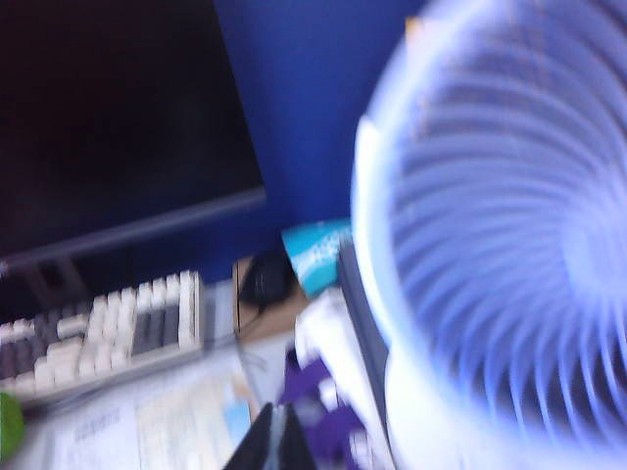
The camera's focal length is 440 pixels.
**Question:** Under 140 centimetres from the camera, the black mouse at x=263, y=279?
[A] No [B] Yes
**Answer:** B

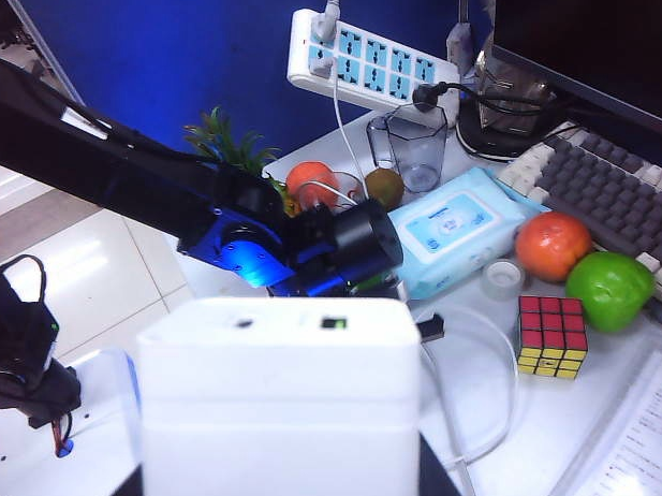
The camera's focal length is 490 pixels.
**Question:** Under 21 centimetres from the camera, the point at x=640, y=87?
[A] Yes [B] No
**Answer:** B

